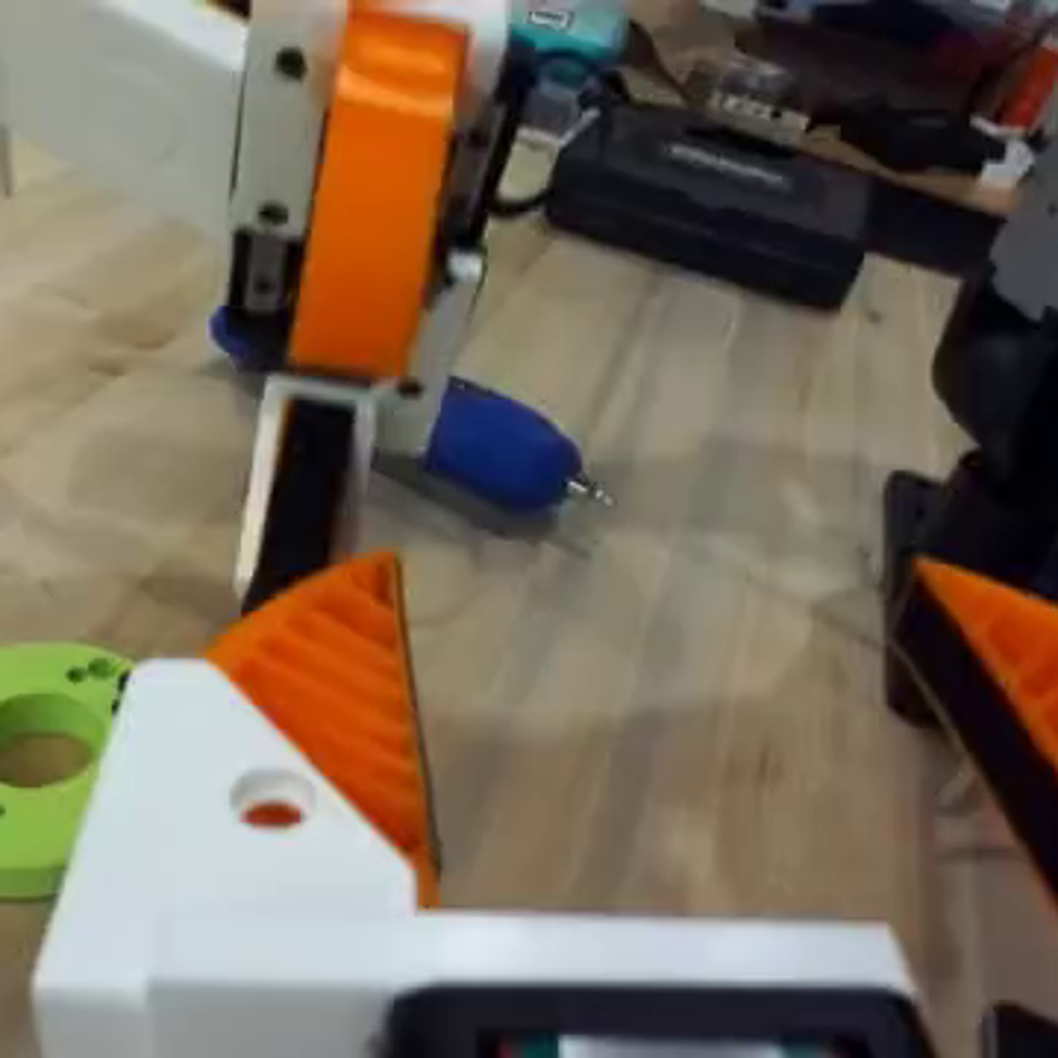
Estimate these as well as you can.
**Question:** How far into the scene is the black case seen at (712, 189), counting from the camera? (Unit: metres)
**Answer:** Roughly 0.712 m from the viewpoint.

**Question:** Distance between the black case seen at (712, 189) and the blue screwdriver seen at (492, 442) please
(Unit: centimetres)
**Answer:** I get 36.1 cm.

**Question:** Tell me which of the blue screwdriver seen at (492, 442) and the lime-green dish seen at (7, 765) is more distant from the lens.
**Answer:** It would be the blue screwdriver.

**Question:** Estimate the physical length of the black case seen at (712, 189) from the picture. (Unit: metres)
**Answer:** Probably 0.209 m.

